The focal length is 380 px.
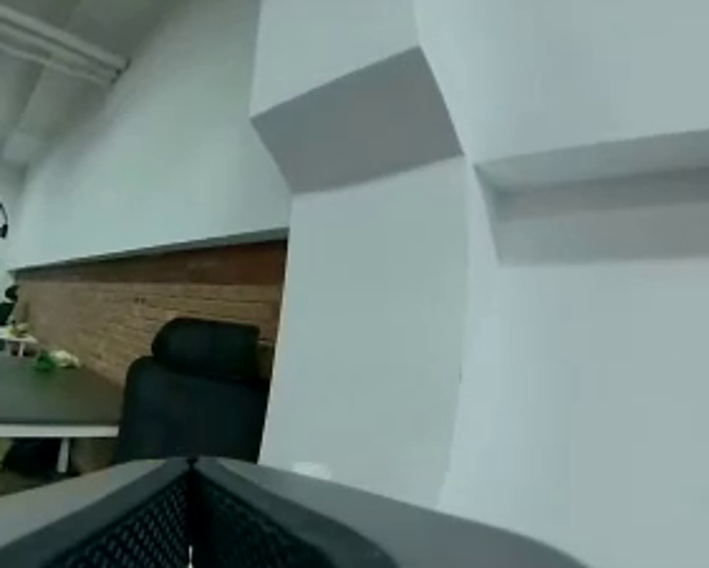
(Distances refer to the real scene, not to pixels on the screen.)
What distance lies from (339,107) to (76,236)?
2.204 meters

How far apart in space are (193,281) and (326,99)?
0.987 m

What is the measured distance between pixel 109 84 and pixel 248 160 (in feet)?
6.692

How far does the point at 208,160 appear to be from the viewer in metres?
1.268

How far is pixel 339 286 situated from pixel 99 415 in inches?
39.80

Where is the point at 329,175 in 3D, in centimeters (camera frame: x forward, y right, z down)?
(85.7, -4.8, -24.2)

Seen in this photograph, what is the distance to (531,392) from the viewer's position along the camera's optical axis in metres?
0.763

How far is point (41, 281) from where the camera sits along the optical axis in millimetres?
2948

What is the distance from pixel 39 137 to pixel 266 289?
14.362 ft

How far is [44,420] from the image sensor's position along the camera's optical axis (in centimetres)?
90.2

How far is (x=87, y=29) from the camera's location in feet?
6.364

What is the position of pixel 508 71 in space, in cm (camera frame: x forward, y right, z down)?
(71.3, 31.6, -38.7)

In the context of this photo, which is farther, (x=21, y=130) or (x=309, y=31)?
(x=21, y=130)

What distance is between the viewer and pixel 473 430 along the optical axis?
0.722 meters

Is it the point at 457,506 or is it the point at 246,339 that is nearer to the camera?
the point at 457,506

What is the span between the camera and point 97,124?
221.3 cm

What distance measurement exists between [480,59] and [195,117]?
3.654 feet

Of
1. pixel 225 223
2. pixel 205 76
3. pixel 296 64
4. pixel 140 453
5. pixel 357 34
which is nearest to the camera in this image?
pixel 357 34

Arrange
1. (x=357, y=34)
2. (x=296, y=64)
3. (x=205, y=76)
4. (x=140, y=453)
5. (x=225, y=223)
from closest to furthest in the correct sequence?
1. (x=357, y=34)
2. (x=296, y=64)
3. (x=140, y=453)
4. (x=225, y=223)
5. (x=205, y=76)

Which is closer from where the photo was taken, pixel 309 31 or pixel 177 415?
pixel 309 31

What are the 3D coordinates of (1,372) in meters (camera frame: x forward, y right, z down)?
(1.205, -1.554, 0.446)

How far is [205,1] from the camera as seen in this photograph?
1.532m

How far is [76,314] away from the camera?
2.152 metres
